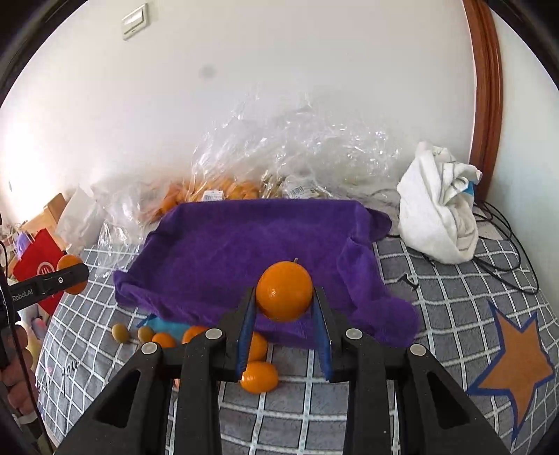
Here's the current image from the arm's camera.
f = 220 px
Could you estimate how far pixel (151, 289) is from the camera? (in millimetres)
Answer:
around 268 millimetres
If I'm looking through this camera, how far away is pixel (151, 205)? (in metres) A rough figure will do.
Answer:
around 0.38 metres
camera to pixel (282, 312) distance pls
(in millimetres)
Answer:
around 101 millimetres
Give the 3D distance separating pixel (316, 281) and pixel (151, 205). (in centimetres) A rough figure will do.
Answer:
around 36 centimetres
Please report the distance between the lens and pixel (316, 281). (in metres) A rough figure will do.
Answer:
around 0.25 metres
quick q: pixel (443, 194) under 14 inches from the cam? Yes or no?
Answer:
yes
